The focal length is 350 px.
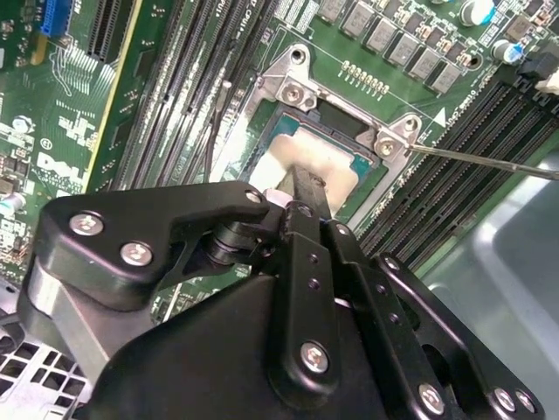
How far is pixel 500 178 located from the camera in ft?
0.519

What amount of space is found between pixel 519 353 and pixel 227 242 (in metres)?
0.121

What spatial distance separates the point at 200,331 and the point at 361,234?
0.424 ft

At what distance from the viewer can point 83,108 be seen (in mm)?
151

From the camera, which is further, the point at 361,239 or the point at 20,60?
the point at 361,239

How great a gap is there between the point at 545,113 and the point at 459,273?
8.2 centimetres

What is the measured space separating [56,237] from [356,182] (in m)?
0.122

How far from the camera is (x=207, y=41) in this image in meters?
0.135

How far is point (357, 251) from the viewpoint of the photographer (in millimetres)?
119

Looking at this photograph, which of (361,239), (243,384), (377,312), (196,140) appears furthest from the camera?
(361,239)

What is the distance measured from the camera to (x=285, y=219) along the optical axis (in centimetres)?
11.3

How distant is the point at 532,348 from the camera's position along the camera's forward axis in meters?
0.130

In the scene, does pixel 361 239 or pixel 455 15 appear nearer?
pixel 455 15

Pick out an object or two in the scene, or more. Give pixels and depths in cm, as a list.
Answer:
- cpu (305, 157): 15.2 cm
- thin socket lever (488, 160): 10.9 cm

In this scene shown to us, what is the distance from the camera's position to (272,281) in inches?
3.35

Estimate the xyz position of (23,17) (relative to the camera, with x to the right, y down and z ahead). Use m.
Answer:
(-0.085, -0.063, 0.114)

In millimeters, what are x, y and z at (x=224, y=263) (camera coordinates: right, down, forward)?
(-17, 17, 107)

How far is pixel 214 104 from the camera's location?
0.482 ft
